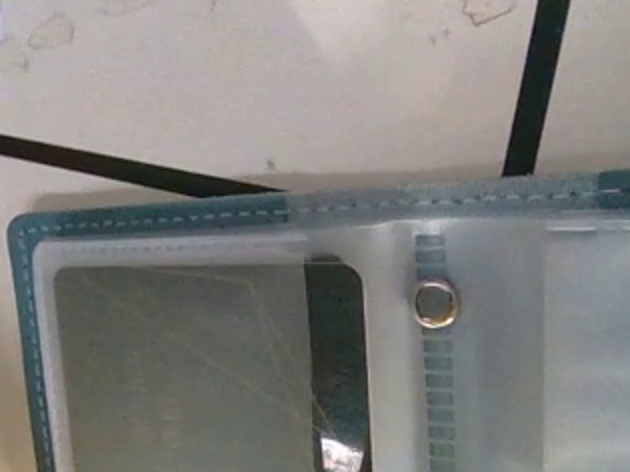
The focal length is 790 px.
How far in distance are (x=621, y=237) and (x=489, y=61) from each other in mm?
28

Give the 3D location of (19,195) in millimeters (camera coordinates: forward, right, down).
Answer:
(147, -56, -8)

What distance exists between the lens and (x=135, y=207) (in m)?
0.13

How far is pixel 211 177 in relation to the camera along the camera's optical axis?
12.7 cm

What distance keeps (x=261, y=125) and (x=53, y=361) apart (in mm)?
62

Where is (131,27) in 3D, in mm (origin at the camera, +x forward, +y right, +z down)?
(131, -30, -34)

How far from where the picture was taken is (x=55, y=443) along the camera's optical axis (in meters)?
0.15

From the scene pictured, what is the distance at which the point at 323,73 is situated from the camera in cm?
11.6

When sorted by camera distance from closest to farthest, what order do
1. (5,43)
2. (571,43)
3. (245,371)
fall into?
(571,43) → (245,371) → (5,43)

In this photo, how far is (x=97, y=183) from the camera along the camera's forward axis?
0.452 ft

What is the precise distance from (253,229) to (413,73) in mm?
33

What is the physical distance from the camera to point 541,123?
0.10 m

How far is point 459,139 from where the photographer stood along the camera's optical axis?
0.11 m

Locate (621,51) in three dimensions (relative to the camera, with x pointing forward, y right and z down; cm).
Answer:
(9.8, 3.6, -2.2)

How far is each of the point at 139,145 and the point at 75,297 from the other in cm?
3.1

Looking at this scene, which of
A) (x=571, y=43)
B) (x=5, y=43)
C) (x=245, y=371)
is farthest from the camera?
(x=5, y=43)

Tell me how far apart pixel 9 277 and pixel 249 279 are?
5.6 centimetres

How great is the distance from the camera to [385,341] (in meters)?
0.11

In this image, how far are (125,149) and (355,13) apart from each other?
0.150ft

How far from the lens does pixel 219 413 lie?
0.420 ft

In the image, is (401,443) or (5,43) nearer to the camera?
(401,443)

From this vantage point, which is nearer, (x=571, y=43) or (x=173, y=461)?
(x=571, y=43)
